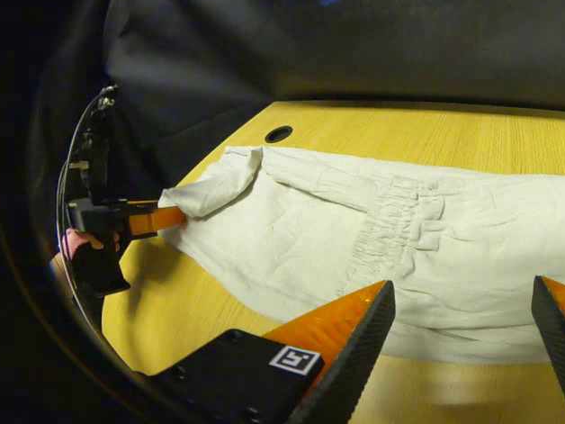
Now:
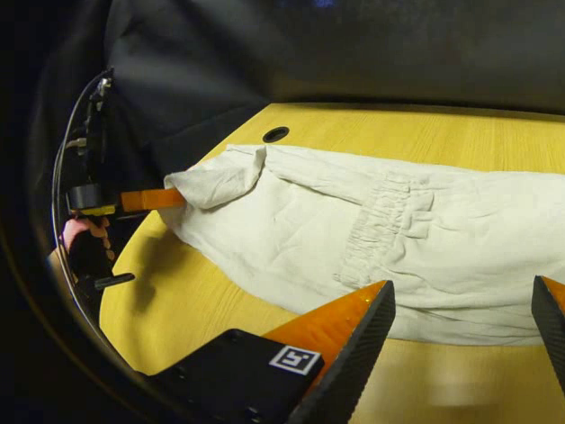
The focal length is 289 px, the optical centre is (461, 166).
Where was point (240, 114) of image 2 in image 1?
[242, 113]
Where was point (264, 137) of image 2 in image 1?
[266, 137]
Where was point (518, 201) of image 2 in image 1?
[537, 207]
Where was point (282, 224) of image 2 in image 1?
[282, 232]
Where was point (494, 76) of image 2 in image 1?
[507, 72]
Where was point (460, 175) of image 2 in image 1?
[473, 178]
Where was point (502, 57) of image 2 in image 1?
[516, 52]
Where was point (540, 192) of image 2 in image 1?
[560, 197]
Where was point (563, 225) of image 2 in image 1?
out of view
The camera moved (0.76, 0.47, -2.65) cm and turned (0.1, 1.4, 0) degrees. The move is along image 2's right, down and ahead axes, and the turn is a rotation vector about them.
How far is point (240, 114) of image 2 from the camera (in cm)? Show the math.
In image 1: (242, 113)
Lens distortion: too large to triangulate
Depth ~ 50.1 cm
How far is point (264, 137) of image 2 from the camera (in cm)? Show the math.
In image 1: (266, 137)
Lens distortion: too large to triangulate
Depth ~ 44.1 cm
